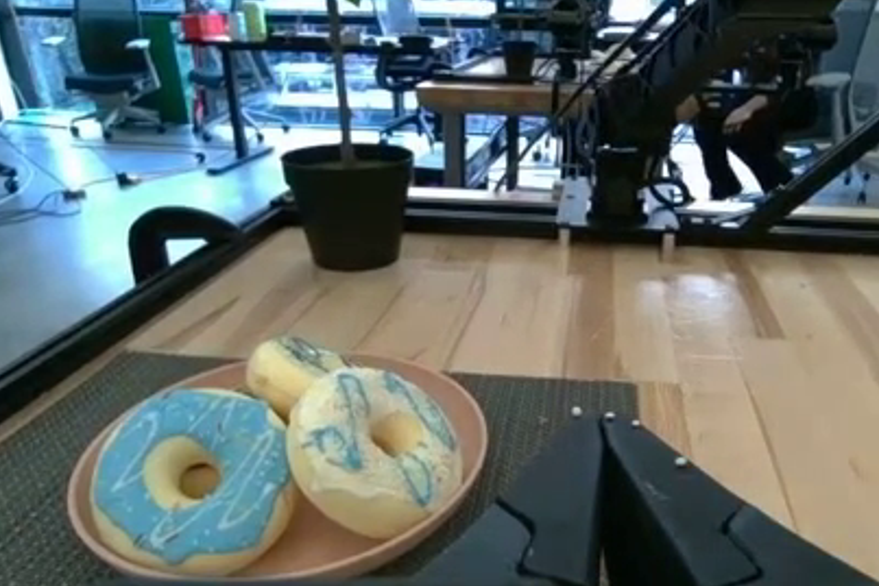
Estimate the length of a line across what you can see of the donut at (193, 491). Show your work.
Real span ≈ 7.8 cm
Edges: (92, 482), (289, 482)
Apparent span = 289 − 92 = 197 px
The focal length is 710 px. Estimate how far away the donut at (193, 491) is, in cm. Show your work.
Depth = focal length × real span ÷ apparent span = 710 × 7.8 ÷ 197 = 28.1 cm
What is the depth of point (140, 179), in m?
3.949
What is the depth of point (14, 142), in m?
4.561
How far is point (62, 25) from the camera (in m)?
4.211
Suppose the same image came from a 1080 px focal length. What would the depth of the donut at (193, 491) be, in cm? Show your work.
Depth = focal length × real span ÷ apparent span = 1080 × 7.8 ÷ 197 = 42.8 cm
